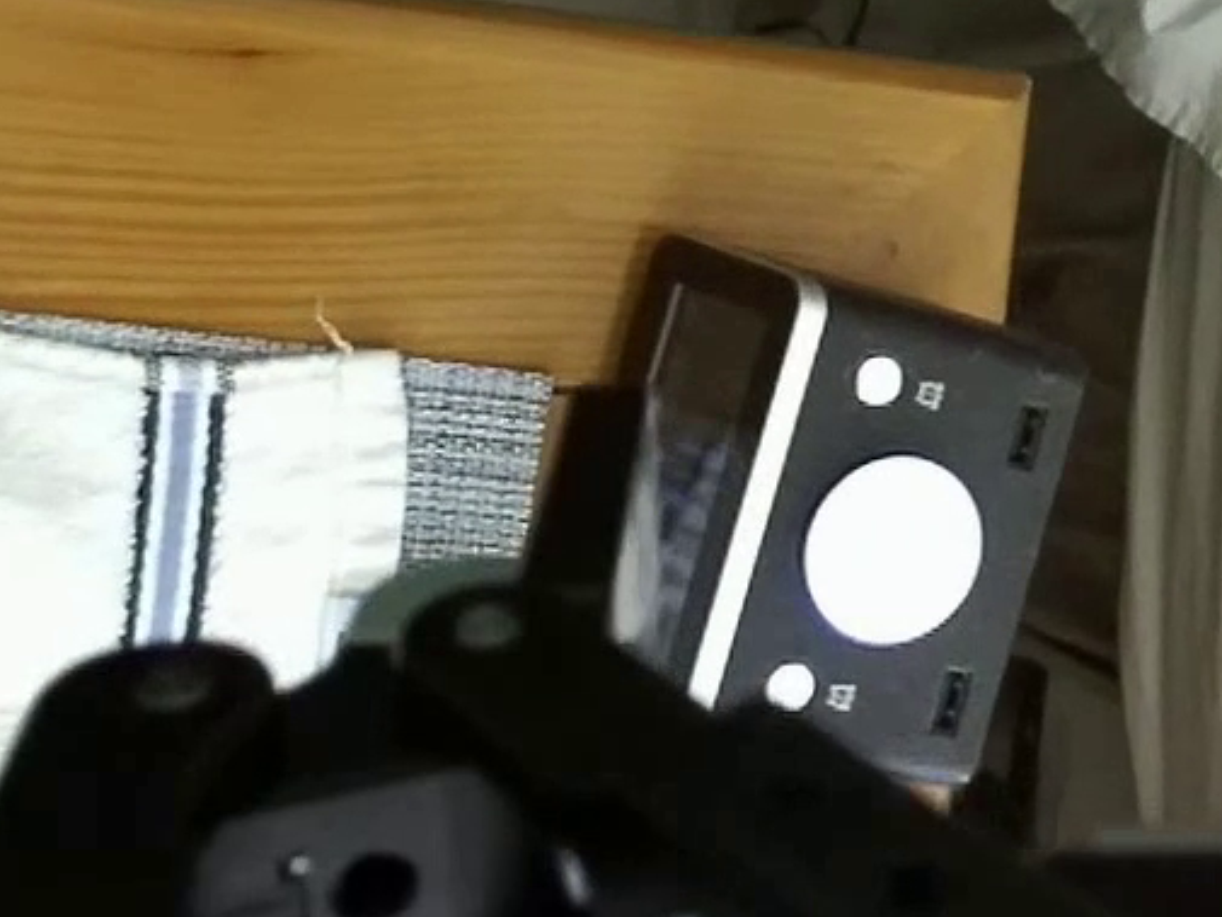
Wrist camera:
**Determine the physical width of the large round white button near (x=894, y=552). [centimetres] Round it. Format: JSON**
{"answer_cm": 4}

**Find the depth of the large round white button near (x=894, y=552). [centimetres] Round it. Format: JSON**
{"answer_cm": 36}

